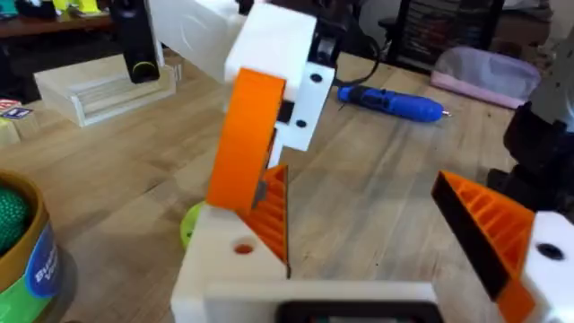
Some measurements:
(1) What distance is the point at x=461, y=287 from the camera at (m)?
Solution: Maybe 0.35m.
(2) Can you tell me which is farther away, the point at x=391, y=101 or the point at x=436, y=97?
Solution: The point at x=436, y=97.
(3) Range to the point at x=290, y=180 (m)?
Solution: Roughly 0.47m from the viewpoint.
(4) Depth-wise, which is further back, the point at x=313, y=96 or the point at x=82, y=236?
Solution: The point at x=82, y=236 is deeper.
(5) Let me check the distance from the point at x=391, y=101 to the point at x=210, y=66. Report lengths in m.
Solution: Approximately 0.49m.
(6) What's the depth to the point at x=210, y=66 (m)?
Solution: About 0.26m.
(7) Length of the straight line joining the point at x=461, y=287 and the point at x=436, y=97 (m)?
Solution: roughly 0.56m
